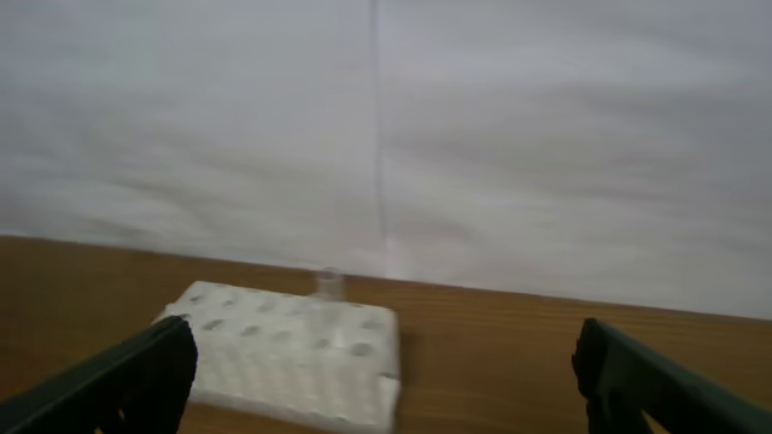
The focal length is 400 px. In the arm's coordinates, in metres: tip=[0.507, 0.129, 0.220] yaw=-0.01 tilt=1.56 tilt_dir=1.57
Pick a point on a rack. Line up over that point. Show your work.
Rack: at (290, 350)
Where the gripper would land: below the picture
Error right in the picture ~ -0.078 m
Error up in the picture ~ 0.127 m
Picture right, in the arm's axes = (cos(yaw), sin(yaw)) = (cos(-0.01), sin(-0.01)) = (1.000, -0.010)
Picture up, in the arm's axes = (-sin(yaw), cos(yaw)) = (0.010, 1.000)
Move = error right * picture right + error up * picture up = -0.078 * (1.000, -0.010) + 0.127 * (0.010, 1.000) = (-0.077, 0.128) m
New position = tip + move = (0.507, 0.129) + (-0.077, 0.128) = (0.430, 0.257) m
Distance to move = sqrt((-0.077)**2 + 0.128**2) = 0.149 m
Lined up already (within 0.02 m)? 0.149 >= 0.02, so no
